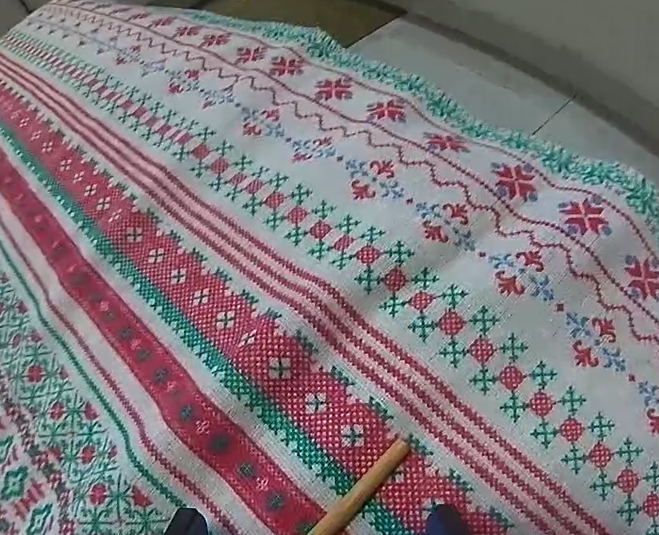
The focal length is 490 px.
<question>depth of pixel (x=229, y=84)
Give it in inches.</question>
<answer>Somewhere near 8 inches.</answer>
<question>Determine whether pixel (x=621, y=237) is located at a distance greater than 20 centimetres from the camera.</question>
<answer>no</answer>
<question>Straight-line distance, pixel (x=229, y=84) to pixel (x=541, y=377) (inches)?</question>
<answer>Approximately 7 inches.</answer>
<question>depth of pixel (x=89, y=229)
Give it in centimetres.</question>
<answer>Maybe 19 centimetres.</answer>
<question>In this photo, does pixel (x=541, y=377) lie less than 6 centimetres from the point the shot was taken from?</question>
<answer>no</answer>
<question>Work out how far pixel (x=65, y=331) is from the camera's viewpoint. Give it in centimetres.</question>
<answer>About 16 centimetres from the camera.</answer>
